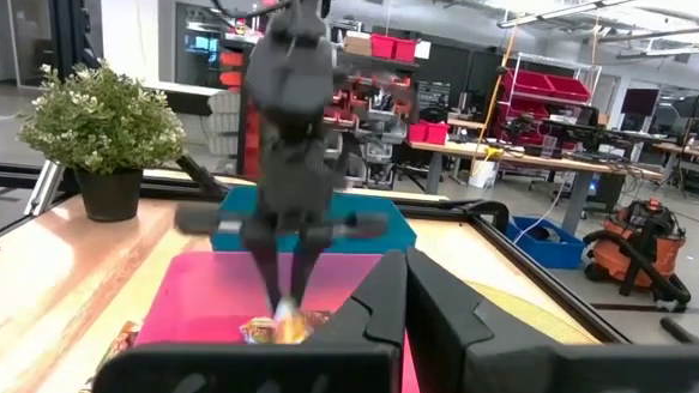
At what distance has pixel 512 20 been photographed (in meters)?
4.67

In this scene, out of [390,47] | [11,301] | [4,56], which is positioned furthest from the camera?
[4,56]

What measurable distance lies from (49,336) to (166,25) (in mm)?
4812

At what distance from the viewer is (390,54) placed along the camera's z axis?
2263 mm

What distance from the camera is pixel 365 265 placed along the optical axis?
0.43 m

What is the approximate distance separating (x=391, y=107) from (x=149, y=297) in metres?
2.03

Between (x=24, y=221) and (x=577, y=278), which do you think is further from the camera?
(x=577, y=278)

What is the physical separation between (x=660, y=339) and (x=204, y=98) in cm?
331.8

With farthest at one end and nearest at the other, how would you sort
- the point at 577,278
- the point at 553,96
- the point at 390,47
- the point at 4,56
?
the point at 4,56, the point at 553,96, the point at 577,278, the point at 390,47

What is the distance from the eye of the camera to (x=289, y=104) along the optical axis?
0.28 meters

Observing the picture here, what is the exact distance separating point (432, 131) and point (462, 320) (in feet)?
8.12

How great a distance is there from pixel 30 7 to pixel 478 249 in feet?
17.52

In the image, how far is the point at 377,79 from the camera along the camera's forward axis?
7.312 feet

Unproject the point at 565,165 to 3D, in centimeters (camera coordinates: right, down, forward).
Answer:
(146.0, -20.7, 255.6)

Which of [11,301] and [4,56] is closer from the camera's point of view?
[11,301]

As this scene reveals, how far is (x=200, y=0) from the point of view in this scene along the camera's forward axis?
4.34 metres

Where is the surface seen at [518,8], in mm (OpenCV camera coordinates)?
(2032, -2254, 4554)

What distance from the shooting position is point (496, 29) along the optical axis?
4693mm

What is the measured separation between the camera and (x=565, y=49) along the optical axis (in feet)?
15.55

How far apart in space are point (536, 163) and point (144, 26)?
4228mm

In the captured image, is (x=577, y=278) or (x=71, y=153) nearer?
(x=71, y=153)

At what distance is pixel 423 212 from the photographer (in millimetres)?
781

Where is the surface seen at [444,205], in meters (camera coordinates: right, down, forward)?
(0.201, 0.019, 0.815)
